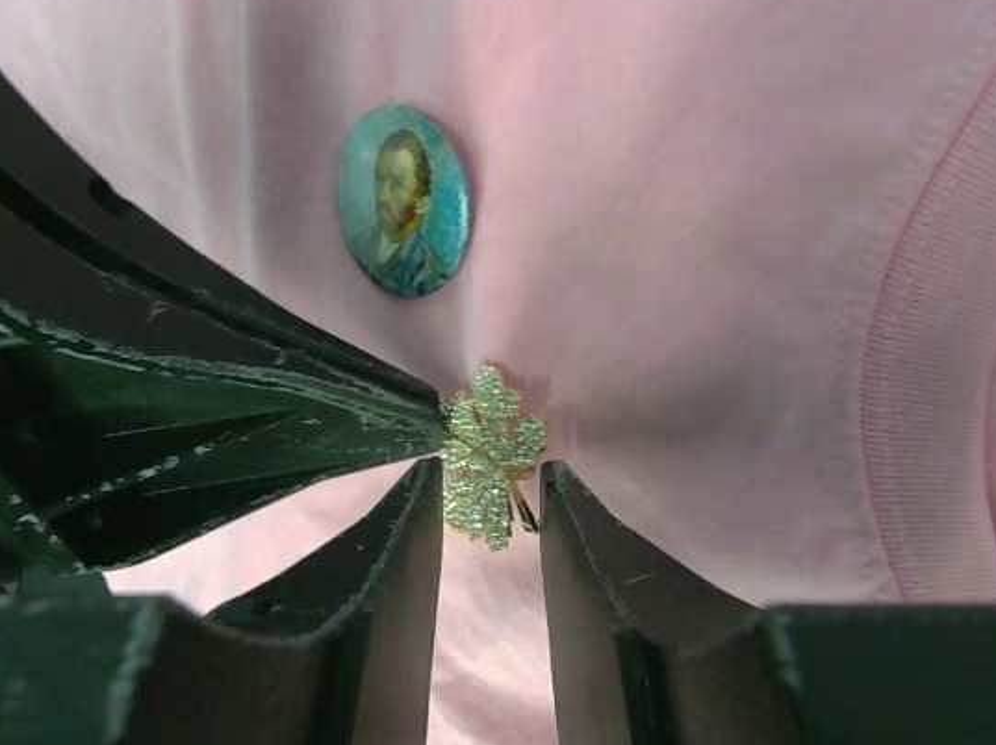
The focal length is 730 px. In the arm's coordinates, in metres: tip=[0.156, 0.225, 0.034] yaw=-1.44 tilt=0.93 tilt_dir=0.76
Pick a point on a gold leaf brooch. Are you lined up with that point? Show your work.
Gold leaf brooch: at (494, 445)
Spot straight below the gripper: (510, 468)
Error right in the picture: about -0.005 m
Error up in the picture: about 0.004 m
Picture right, in the arm's axes = (cos(yaw), sin(yaw)) = (cos(-1.44), sin(-1.44)) = (0.130, -0.991)
Picture up, in the arm's axes = (-sin(yaw), cos(yaw)) = (0.991, 0.130)
Move = error right * picture right + error up * picture up = -0.005 * (0.130, -0.991) + 0.004 * (0.991, 0.130) = (0.003, 0.005) m
New position = tip + move = (0.156, 0.225) + (0.003, 0.005) = (0.159, 0.230) m
Distance to move = sqrt(0.003^2 + 0.005^2) = 0.006 m
Lined up (within 0.02 m)? 0.006 < 0.02, so yes
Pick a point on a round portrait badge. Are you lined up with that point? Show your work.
Round portrait badge: at (403, 193)
Spot straight below the gripper: (510, 468)
Error right in the picture: about -0.028 m
Error up in the picture: about 0.058 m
Picture right, in the arm's axes = (cos(yaw), sin(yaw)) = (cos(-1.44), sin(-1.44)) = (0.130, -0.991)
Picture up, in the arm's axes = (-sin(yaw), cos(yaw)) = (0.991, 0.130)
Move = error right * picture right + error up * picture up = -0.028 * (0.130, -0.991) + 0.058 * (0.991, 0.130) = (0.054, 0.035) m
New position = tip + move = (0.156, 0.225) + (0.054, 0.035) = (0.210, 0.260) m
Distance to move = sqrt(0.054^2 + 0.035^2) = 0.064 m
Lined up (within 0.02 m)? 0.064 >= 0.02, so no
